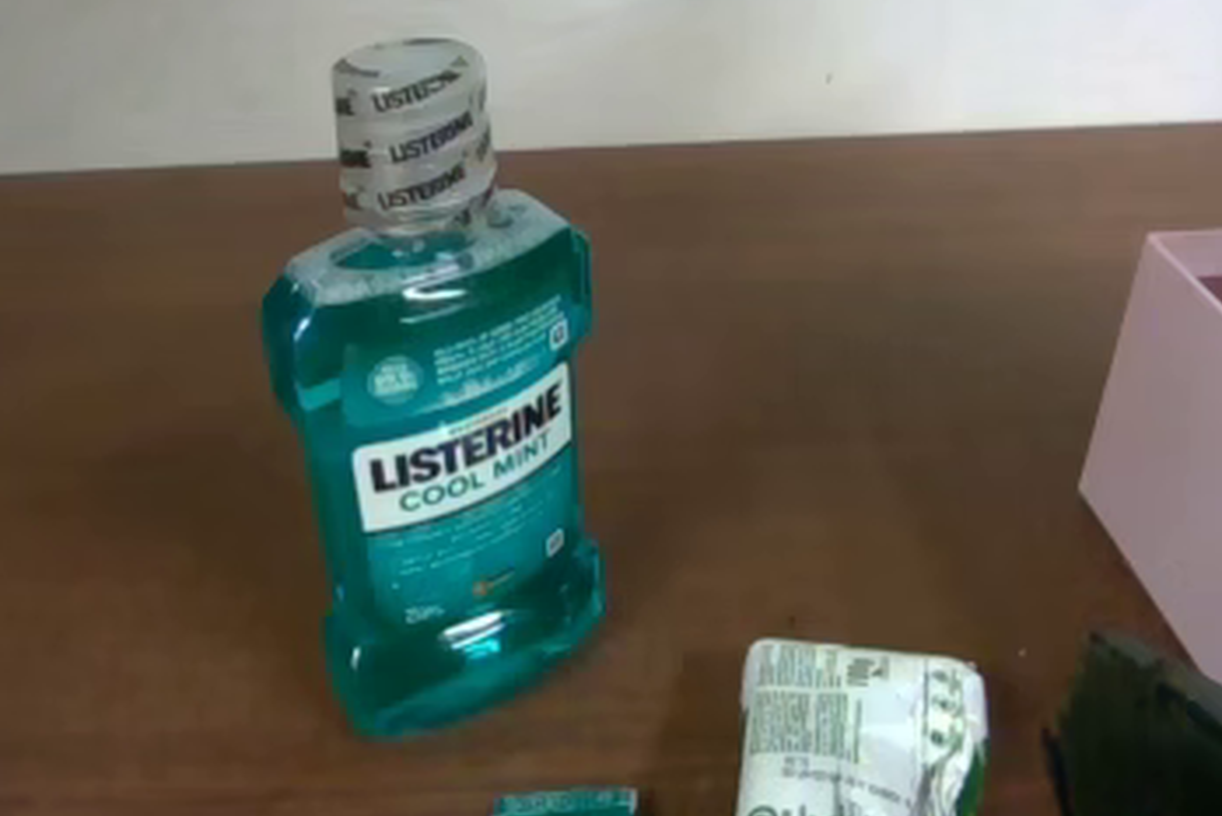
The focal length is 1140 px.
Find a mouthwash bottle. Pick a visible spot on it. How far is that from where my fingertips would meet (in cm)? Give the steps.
Where the fingertips would meet: pixel (506, 699), depth ≈ 9.5 cm
Mouthwash bottle: pixel (432, 306), depth ≈ 23.8 cm
Ahead = object depth - fingertip depth = 23.8 - 9.5 = 14.3 cm
Right of the fingertips ≈ -1.7 cm
Down from the fingertips ≈ -3.2 cm
Total distance = √(ahead² + right² + down²) = √(14.3² + (-1.7)² + (-3.2)²) = 14.8 cm
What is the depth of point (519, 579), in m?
0.28
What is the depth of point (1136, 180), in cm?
55.4
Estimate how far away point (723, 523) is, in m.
0.36
